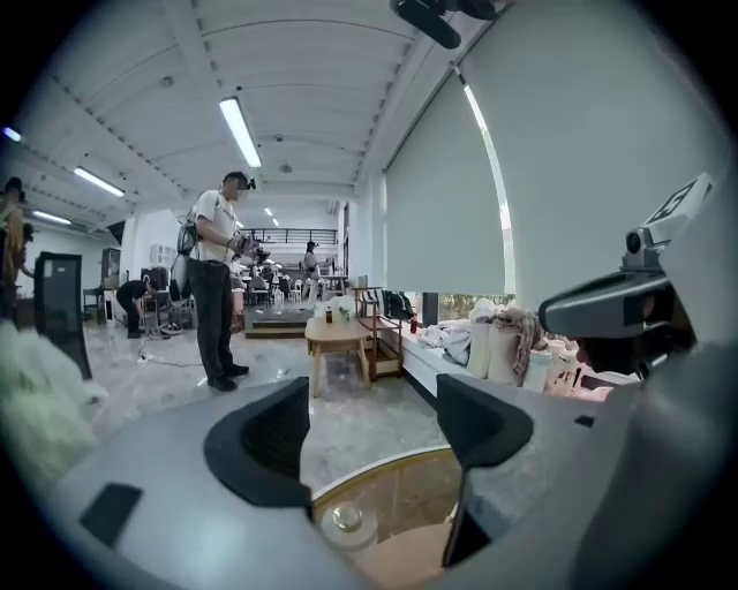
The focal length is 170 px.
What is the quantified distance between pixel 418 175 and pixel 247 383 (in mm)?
2510

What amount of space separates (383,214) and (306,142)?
63.31 inches

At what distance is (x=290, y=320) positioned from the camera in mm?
2960

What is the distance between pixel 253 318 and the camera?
9.564ft

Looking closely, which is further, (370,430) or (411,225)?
(411,225)

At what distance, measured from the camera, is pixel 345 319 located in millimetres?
1790

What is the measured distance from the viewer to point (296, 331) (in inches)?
107.18

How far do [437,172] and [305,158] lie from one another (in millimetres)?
2323

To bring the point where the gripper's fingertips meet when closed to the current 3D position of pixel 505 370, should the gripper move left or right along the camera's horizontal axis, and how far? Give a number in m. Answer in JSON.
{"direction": "right", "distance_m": 0.508}

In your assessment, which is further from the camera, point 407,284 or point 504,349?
point 407,284

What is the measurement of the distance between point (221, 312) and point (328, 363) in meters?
1.122

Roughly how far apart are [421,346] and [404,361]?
35.1 centimetres

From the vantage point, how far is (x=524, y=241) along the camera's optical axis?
0.655 meters

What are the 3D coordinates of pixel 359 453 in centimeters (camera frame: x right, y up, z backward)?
(-6.2, -79.5, -68.7)

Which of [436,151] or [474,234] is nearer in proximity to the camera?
[474,234]

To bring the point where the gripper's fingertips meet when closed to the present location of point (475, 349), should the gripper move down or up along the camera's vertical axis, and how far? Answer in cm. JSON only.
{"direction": "down", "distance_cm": 20.3}

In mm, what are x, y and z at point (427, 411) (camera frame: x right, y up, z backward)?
(366, -778, -992)

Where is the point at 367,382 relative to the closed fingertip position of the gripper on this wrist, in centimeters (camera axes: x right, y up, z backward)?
(-4.2, -64.6, -118.6)

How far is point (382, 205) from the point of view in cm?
240.3

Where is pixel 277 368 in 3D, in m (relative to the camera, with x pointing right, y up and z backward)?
(-0.953, -0.751, -1.561)

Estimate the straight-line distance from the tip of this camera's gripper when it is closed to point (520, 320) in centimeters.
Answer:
75.3

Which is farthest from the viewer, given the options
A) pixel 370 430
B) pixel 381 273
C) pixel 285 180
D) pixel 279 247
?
pixel 279 247

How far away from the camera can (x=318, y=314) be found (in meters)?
2.898

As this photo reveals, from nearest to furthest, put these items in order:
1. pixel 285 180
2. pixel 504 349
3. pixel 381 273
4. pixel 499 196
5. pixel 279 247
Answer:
pixel 504 349
pixel 499 196
pixel 381 273
pixel 285 180
pixel 279 247

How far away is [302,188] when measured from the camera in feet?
10.009

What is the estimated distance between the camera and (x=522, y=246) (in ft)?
2.176

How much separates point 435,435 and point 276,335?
2.591 meters
